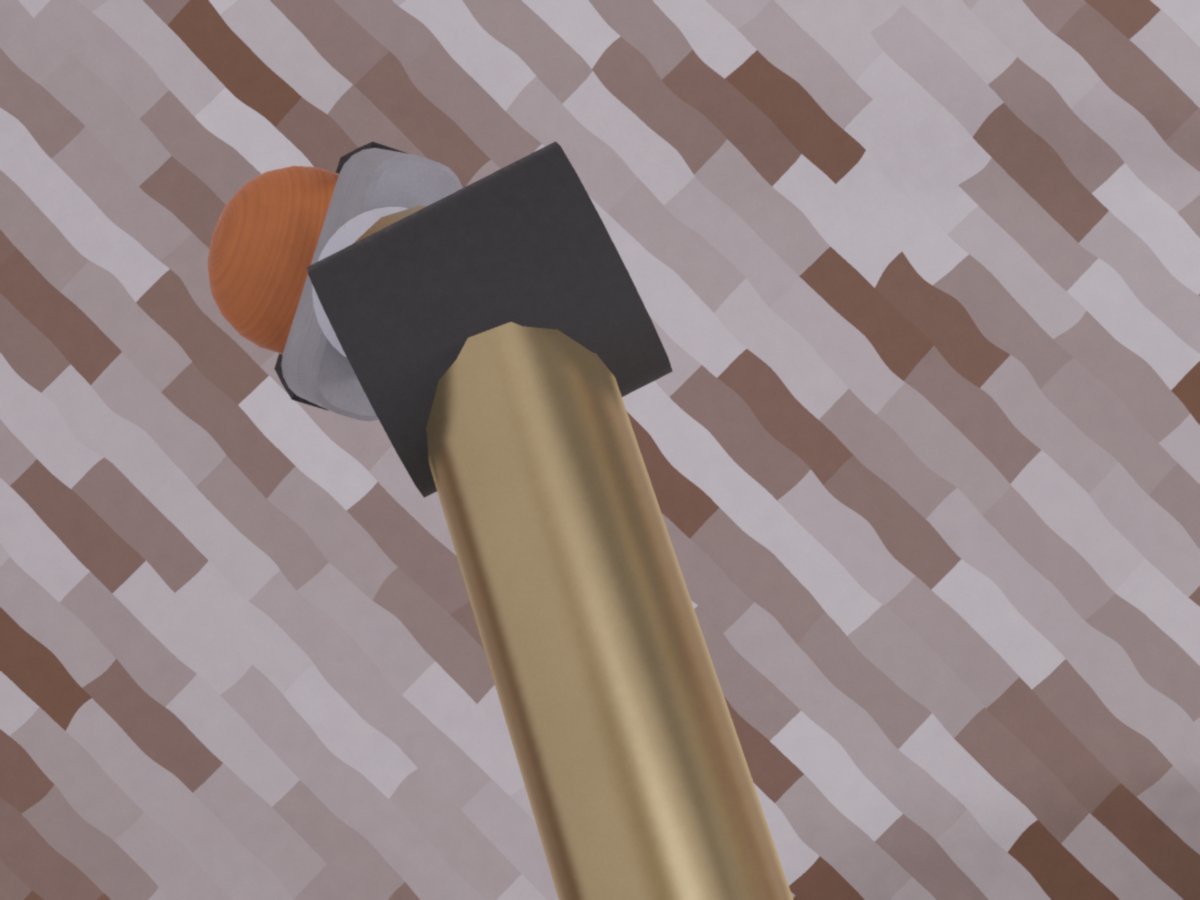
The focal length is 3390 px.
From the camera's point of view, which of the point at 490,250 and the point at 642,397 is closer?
the point at 490,250

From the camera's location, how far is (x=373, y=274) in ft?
3.46

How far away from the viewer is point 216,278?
1.26 meters

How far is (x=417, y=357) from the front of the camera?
1.04 meters

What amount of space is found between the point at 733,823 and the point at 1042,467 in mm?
564

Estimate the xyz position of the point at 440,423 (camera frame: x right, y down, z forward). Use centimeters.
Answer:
(-4.9, -0.8, 104.4)

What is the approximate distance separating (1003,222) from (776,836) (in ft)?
0.94

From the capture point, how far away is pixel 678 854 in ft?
3.08

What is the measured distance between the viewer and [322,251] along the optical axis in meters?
1.17

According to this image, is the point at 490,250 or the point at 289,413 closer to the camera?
the point at 490,250

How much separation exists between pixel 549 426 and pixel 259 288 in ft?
0.84

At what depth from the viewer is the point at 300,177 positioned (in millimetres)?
1261

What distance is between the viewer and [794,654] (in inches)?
58.40

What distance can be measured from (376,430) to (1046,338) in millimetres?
296

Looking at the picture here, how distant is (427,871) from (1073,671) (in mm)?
295

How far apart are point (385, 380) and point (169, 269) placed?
0.47 meters

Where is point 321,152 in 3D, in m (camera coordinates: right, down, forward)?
(-0.122, -0.131, 1.491)

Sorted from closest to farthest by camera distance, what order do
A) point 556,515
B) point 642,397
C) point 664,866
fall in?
1. point 664,866
2. point 556,515
3. point 642,397

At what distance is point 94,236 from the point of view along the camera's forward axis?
1.49m

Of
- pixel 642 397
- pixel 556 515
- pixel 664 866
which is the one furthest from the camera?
pixel 642 397

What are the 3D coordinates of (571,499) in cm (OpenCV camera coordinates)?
(-0.8, 1.5, 100.8)

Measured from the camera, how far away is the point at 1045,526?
1485 millimetres

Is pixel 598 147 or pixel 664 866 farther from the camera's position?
pixel 598 147
